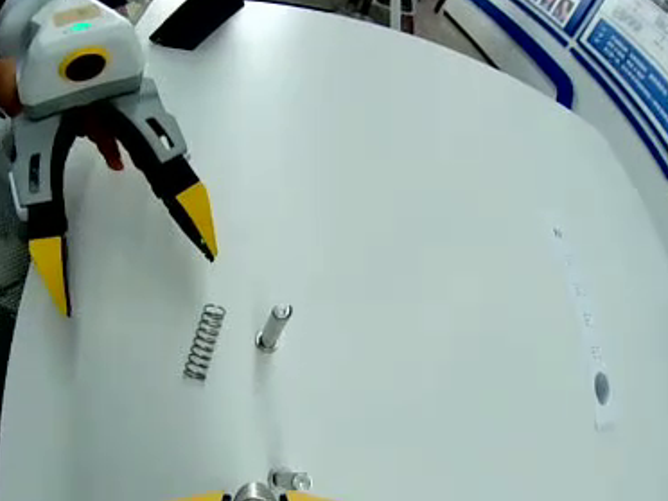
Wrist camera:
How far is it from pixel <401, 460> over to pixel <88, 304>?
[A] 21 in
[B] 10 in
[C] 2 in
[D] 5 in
[B] 10 in
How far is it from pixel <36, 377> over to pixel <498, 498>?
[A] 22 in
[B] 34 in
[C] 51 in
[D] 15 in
[D] 15 in
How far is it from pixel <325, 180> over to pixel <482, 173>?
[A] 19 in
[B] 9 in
[B] 9 in
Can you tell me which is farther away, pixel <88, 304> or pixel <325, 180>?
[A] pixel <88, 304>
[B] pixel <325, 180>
[B] pixel <325, 180>
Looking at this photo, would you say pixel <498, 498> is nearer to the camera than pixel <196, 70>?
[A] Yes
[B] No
[A] Yes
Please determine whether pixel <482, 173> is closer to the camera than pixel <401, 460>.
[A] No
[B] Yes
[A] No
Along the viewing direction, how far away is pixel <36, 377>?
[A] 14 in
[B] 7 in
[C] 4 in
[B] 7 in
